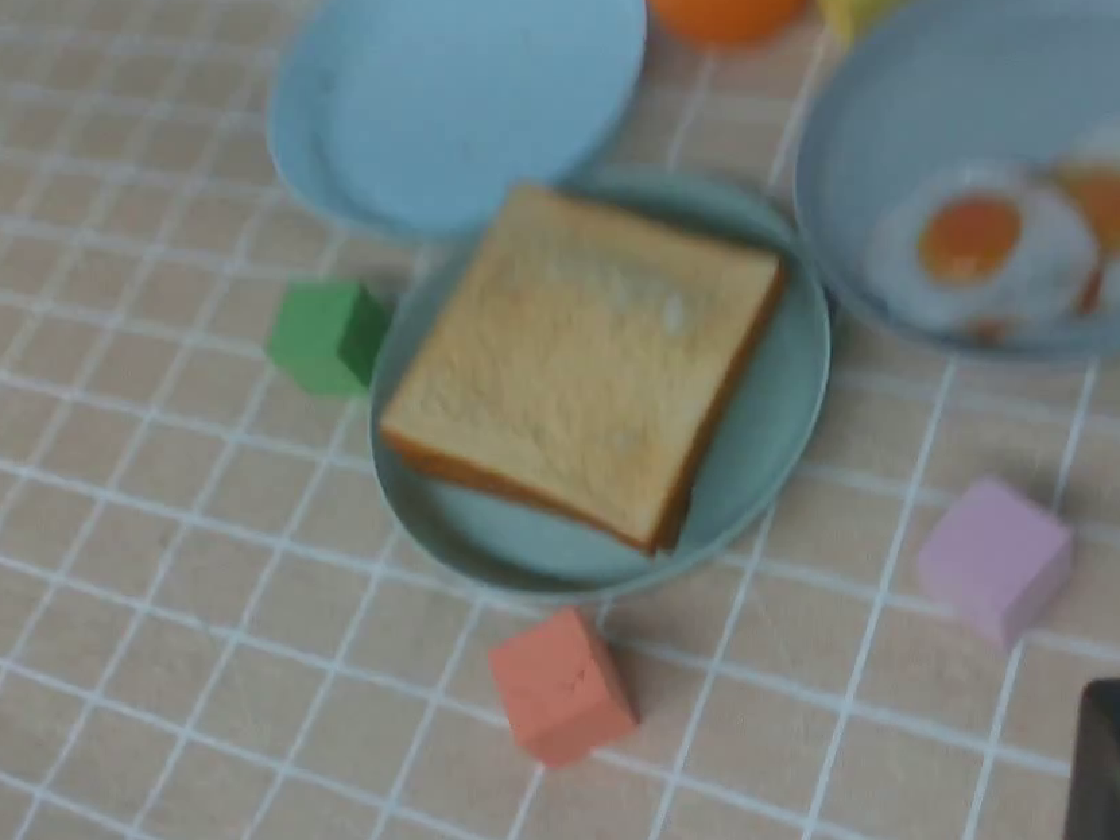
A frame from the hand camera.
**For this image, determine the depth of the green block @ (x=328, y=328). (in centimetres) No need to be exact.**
approx. 49 centimetres

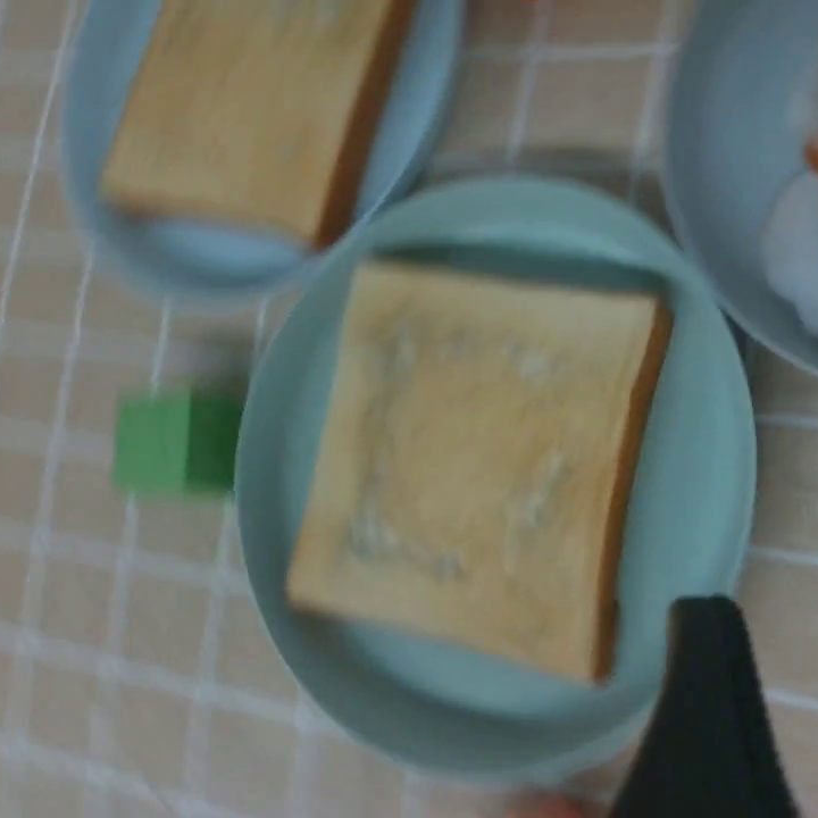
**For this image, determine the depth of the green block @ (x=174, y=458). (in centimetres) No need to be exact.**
approx. 37 centimetres

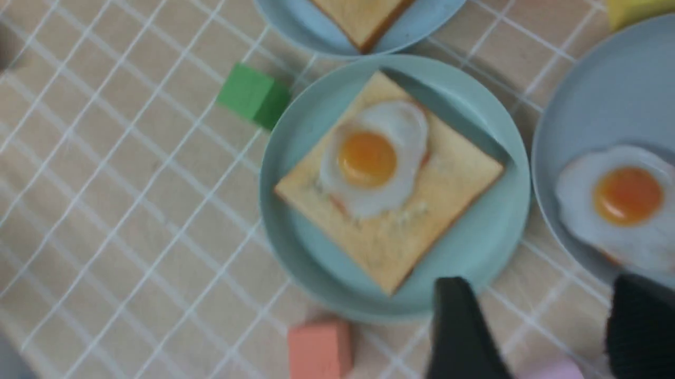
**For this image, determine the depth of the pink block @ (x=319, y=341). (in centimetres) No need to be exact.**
approx. 31 centimetres

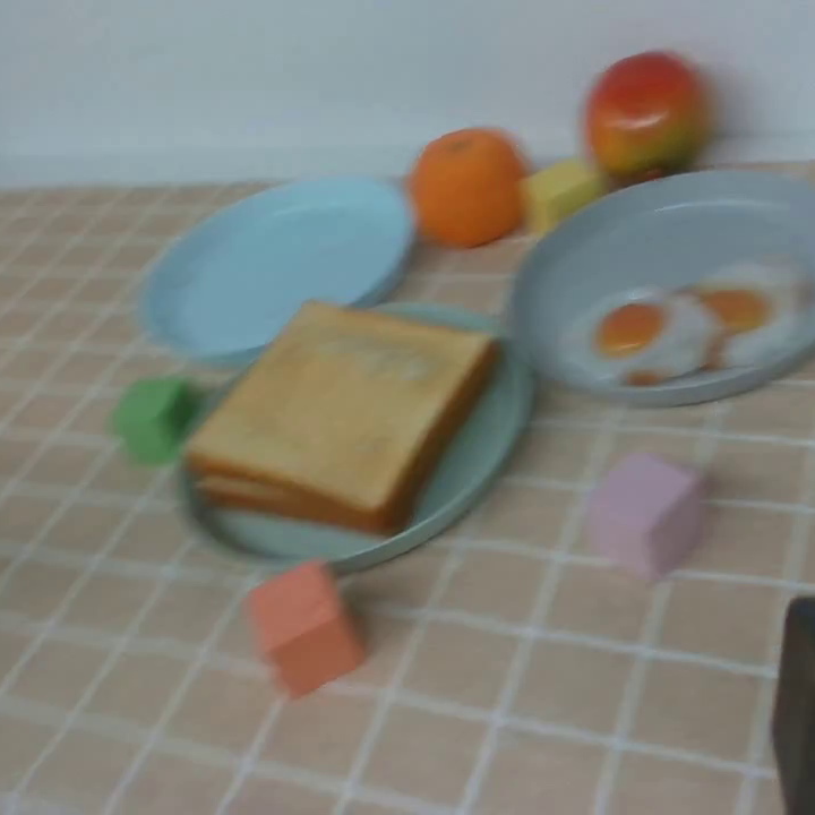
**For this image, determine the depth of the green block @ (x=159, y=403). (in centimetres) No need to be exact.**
approx. 56 centimetres

